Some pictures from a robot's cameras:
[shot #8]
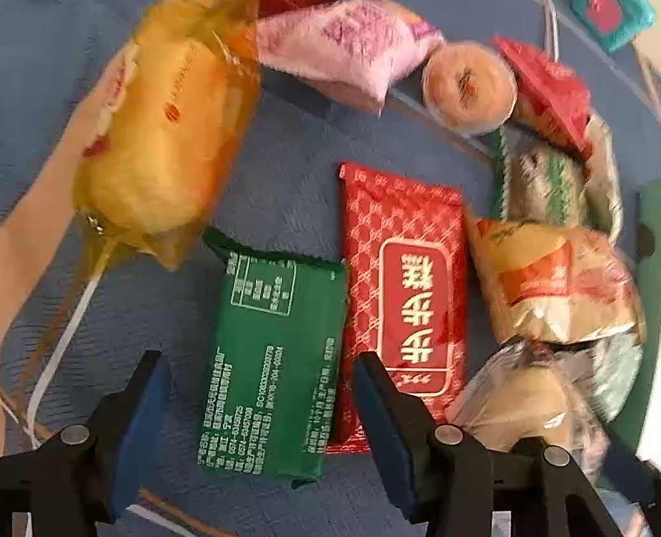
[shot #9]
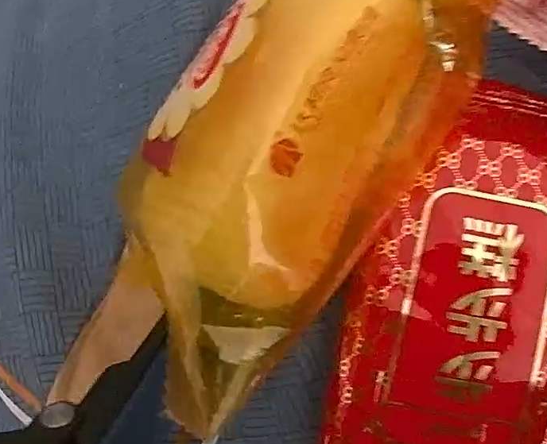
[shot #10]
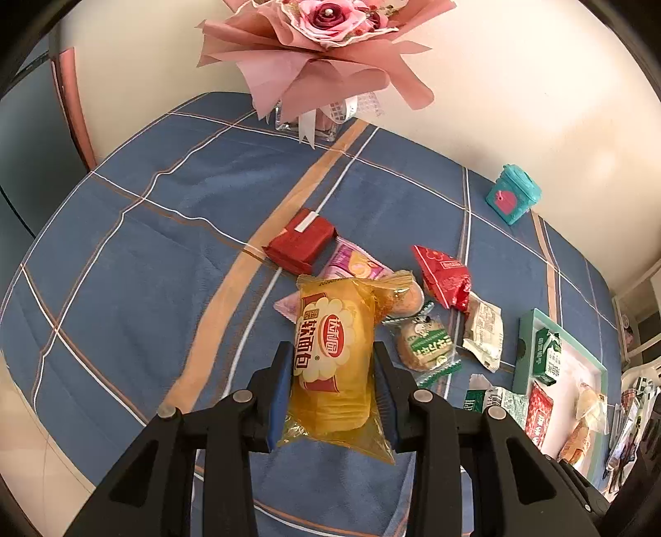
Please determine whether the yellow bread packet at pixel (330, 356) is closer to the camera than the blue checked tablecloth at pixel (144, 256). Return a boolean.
True

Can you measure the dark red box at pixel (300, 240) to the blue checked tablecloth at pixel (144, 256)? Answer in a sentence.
The Euclidean distance from the dark red box at pixel (300, 240) to the blue checked tablecloth at pixel (144, 256) measures 17.9 cm.

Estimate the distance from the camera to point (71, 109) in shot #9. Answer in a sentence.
The image puts point (71, 109) in shot #9 at a depth of 17.1 cm.

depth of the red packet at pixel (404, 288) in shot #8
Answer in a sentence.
Seen from the camera, the red packet at pixel (404, 288) in shot #8 lies at a depth of 18.5 cm.

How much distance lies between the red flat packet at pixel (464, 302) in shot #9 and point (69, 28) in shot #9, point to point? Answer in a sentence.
The direct distance between the red flat packet at pixel (464, 302) in shot #9 and point (69, 28) in shot #9 works out to 17.8 cm.

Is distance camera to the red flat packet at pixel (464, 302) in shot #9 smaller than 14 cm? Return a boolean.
True

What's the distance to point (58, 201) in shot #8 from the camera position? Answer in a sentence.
Seen from the camera, point (58, 201) in shot #8 lies at a depth of 15.2 cm.

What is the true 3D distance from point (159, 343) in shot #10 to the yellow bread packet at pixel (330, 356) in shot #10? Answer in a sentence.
The yellow bread packet at pixel (330, 356) in shot #10 lies at a distance from point (159, 343) in shot #10 of about 18.1 cm.

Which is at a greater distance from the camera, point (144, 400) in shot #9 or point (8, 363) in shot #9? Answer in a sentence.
Between point (144, 400) in shot #9 and point (8, 363) in shot #9, the one lying at greater depth is point (8, 363) in shot #9.

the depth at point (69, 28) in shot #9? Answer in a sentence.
Point (69, 28) in shot #9 appears at a camera distance of 17.9 cm.

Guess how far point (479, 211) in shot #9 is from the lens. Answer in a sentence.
The camera is separated from point (479, 211) in shot #9 by 10.5 cm.

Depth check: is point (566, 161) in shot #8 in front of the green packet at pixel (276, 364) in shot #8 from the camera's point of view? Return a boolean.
False

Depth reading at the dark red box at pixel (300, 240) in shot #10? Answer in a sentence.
The image puts the dark red box at pixel (300, 240) in shot #10 at a depth of 24.5 cm.

